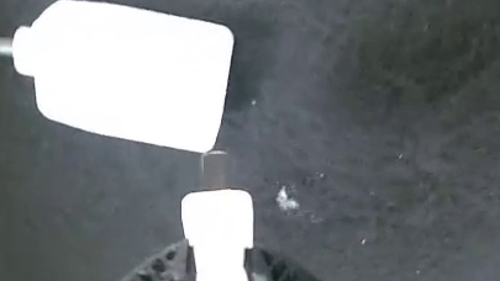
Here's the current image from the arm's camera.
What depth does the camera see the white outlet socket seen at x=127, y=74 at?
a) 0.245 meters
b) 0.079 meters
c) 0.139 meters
c) 0.139 meters
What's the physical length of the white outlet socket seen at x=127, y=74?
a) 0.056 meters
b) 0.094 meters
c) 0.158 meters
a) 0.056 meters
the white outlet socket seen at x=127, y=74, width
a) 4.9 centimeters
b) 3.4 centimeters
b) 3.4 centimeters
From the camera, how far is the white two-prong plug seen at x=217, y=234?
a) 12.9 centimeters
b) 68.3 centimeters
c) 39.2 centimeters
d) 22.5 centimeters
a) 12.9 centimeters
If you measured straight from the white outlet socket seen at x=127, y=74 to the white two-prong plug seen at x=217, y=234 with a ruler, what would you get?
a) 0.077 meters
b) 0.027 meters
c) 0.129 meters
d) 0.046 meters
d) 0.046 meters
